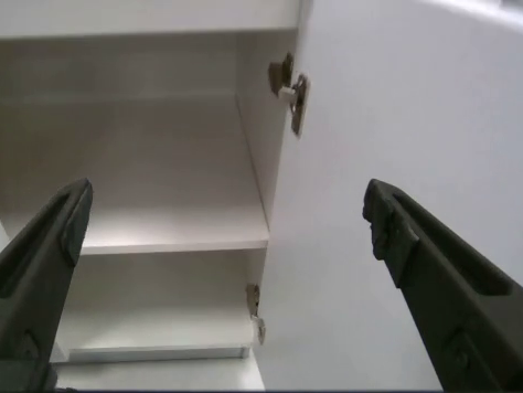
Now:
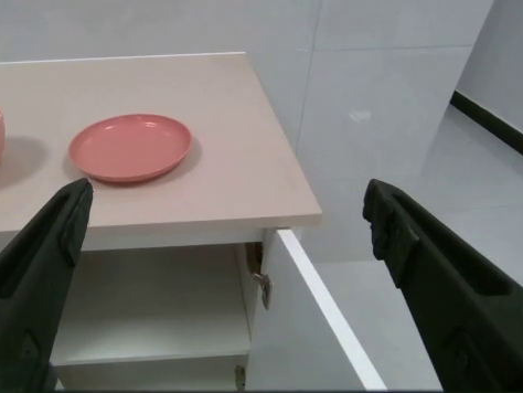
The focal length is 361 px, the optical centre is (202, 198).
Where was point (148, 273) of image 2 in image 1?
[143, 167]
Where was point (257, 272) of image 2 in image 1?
[286, 83]
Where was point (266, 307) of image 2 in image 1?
[299, 126]
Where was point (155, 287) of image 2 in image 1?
[150, 180]
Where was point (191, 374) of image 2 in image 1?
[194, 304]
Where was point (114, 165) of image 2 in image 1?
out of view
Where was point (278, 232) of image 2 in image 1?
out of view
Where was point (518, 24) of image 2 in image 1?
out of view
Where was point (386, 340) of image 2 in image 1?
hidden
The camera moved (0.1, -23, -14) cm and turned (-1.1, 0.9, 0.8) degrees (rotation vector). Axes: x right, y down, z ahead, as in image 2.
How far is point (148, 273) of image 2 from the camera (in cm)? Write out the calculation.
Match in image 1: (143, 167)
Lens distortion: small
Corrected for the turn = (143, 167) rotated by (1.1, -0.9, -0.8) degrees = (137, 161)
Parallax in y = 161 − 273 = -112 px
Pixels from centre = 161 − 198 = -37 px
Depth = (focal length × move down − pixels from centre × move ahead) / parallax = (361 × (-23) − (-37) × (-14)) / (-112) = (-8303 − 518) / (-112) = -8821 / (-112) = 78.8 cm
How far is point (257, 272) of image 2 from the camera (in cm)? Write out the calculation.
Match in image 1: (286, 83)
Lens distortion: small
Corrected for the turn = (286, 83) rotated by (1.1, -0.9, -0.8) degrees = (279, 75)
Parallax in y = 75 − 272 = -197 px
Pixels from centre = 75 − 198 = -123 px
Depth = (focal length × move down − pixels from centre × move ahead) / parallax = (361 × (-23) − (-123) × (-14)) / (-197) = (-8303 − 1722) / (-197) = -10025 / (-197) = 50.9 cm
